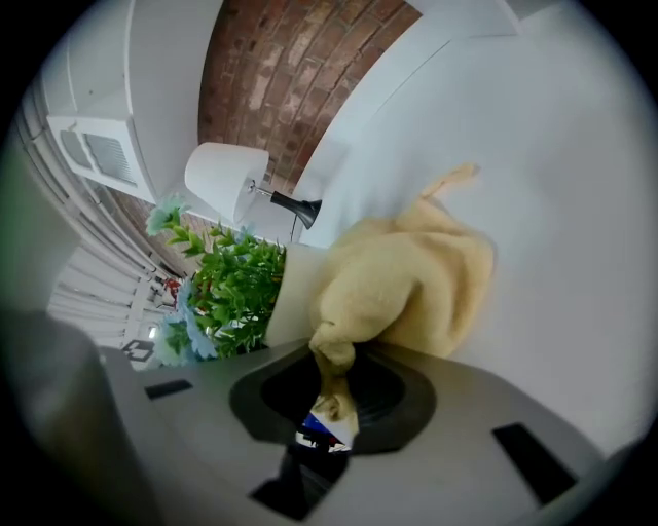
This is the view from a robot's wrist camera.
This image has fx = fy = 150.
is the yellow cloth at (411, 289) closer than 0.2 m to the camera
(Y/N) Y.
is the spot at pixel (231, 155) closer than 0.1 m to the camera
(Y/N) N.
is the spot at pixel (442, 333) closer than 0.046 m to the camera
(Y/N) N.
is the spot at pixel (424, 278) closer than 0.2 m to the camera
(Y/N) Y.
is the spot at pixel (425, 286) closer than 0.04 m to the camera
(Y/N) N.
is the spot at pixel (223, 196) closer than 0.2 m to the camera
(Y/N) N.
